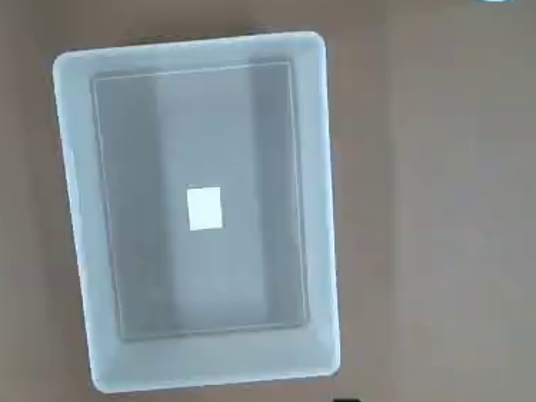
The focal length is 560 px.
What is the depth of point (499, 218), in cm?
60.6
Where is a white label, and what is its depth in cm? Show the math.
Pixel: (205, 201)
Opposite edges: (202, 187), (206, 228)
Apparent size = sqrt((206 - 202)^2 + (228 - 187)^2) = 41 px
Physical size ≈ 4.6 cm
Distance = focal length * physical size / apparent size = 560 * 4.6 / 41 = 62.8 cm
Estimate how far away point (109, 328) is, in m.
0.597
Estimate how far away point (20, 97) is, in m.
0.589
